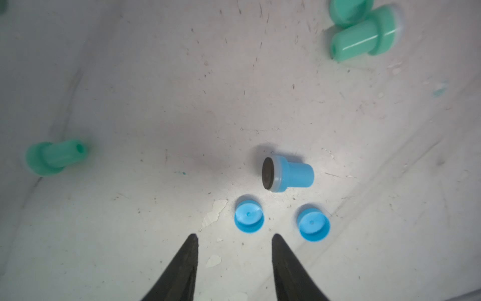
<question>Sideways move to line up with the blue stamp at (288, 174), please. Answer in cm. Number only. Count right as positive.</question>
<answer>3.9</answer>
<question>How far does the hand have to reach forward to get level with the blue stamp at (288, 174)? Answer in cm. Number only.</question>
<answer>4.2</answer>
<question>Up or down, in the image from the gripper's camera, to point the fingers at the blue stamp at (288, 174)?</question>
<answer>up</answer>
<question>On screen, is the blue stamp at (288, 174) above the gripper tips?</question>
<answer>yes</answer>
